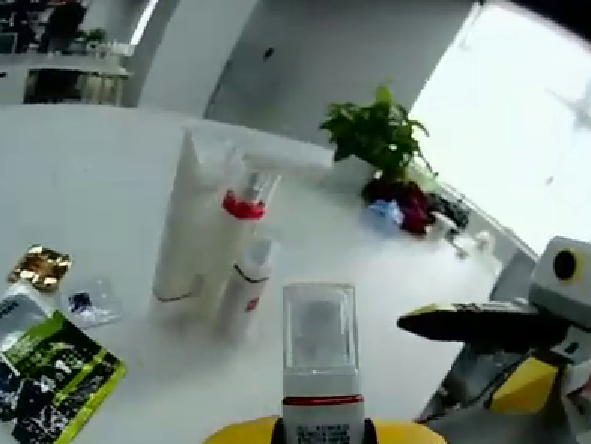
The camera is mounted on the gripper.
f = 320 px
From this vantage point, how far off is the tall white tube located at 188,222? around 0.245 meters
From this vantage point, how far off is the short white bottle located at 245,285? around 0.267 meters
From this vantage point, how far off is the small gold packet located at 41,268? around 0.259 meters
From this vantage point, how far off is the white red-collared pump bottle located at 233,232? around 0.281 meters
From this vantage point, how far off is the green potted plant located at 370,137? around 0.934 meters
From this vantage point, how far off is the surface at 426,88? around 2.157 meters
